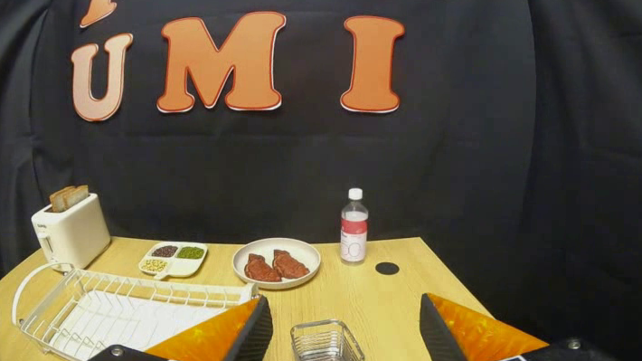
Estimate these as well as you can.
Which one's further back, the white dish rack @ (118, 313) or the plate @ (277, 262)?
The plate
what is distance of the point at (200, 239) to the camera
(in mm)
794 mm
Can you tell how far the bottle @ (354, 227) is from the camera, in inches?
24.3 in
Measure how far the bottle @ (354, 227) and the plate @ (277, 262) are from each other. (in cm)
19.0 cm
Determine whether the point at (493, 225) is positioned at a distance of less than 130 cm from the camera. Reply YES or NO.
YES
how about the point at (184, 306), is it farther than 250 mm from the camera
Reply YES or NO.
YES
